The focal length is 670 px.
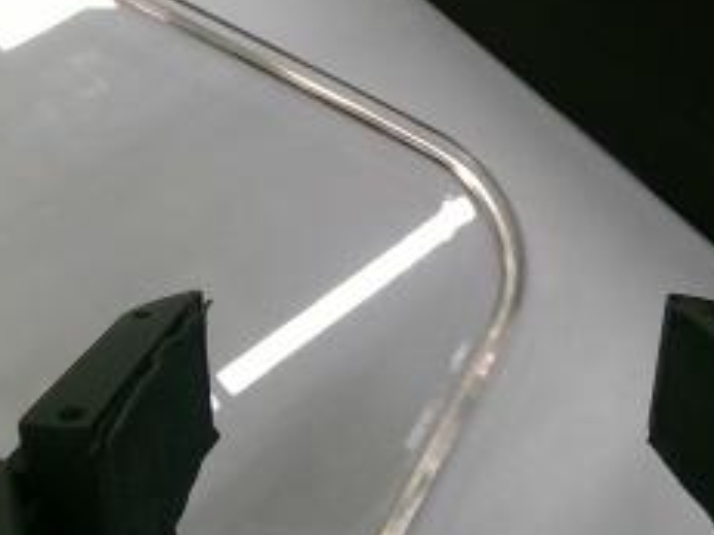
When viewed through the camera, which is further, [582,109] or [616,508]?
[582,109]

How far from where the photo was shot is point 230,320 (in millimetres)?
158

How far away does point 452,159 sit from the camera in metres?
0.18

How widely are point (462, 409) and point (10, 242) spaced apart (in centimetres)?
11.5

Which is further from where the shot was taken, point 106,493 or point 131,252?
point 131,252

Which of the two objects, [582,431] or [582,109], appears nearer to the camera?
[582,431]

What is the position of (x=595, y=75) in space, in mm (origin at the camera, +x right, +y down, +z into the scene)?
(61, -49, 173)

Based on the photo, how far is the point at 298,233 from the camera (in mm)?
169

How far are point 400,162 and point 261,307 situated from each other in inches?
2.17

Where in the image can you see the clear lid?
(29, 239)

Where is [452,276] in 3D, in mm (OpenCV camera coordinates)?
(24, 2, 167)

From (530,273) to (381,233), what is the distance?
3.9cm

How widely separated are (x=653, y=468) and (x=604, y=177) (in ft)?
0.26

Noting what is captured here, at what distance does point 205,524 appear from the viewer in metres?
0.14

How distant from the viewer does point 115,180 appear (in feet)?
0.57

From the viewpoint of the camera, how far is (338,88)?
0.626 feet

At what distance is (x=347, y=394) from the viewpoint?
0.15 meters

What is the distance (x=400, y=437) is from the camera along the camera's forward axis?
0.486ft
